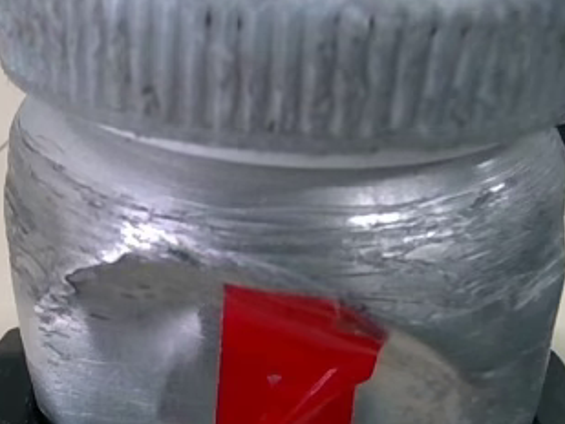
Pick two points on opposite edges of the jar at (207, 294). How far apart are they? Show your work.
Actual size ~ 4.7 cm
Opposite edges: (17, 294), (558, 294)
Size in pixels = 558 - 17 = 541 px
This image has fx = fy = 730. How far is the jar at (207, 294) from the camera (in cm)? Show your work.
Depth = focal length * actual size / size in pixels = 730 * 4.7 / 541 = 6.3 cm
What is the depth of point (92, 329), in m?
0.061
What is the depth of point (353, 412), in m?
0.057
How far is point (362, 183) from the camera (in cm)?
5.2
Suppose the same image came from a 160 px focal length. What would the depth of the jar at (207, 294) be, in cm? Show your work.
Depth = focal length * actual size / size in pixels = 160 * 4.7 / 541 = 1.4 cm
